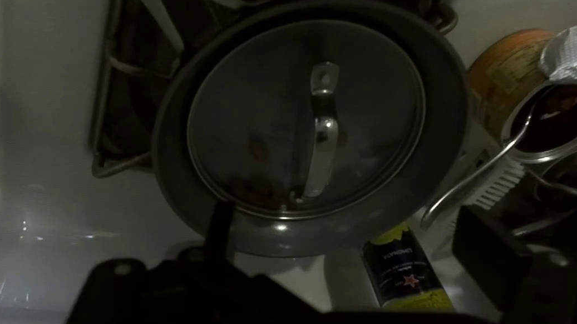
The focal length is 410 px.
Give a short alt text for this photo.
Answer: Dim overhead view of a stovetop
Estimate the distance between the camera and the frying pan at (445, 114).
Answer: Close to 27.3 centimetres.
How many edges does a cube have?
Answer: A cube has 12 edges.
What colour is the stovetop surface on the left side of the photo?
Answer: The stovetop surface is white or pale grey.
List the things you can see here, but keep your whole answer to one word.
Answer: Cookware
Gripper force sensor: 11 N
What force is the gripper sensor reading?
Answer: The gripper force sensor reads 11 N.
Work out how far the frying pan at (445, 114) is from the foil-topped tin at (498, 75).
Answer: About 6.8 centimetres, straight-line.
